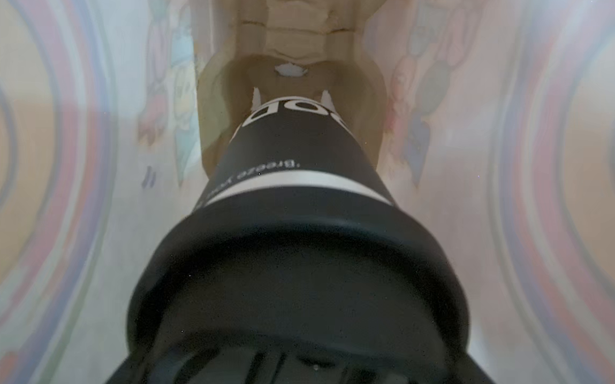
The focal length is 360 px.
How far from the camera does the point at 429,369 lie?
0.07 meters

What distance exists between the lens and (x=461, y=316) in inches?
3.41

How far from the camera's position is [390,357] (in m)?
0.07

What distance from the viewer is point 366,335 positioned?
65 mm

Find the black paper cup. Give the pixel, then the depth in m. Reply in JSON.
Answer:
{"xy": [291, 164], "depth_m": 0.091}

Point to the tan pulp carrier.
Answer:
[301, 3]

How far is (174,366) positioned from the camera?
0.07 metres

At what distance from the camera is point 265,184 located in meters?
0.08

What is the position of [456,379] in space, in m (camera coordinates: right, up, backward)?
(0.031, -0.036, -0.082)

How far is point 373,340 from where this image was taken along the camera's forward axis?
0.07 meters

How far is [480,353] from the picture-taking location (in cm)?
31.6

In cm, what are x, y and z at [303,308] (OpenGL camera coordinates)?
(-0.1, -1.8, -6.5)

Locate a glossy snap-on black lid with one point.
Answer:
(297, 266)
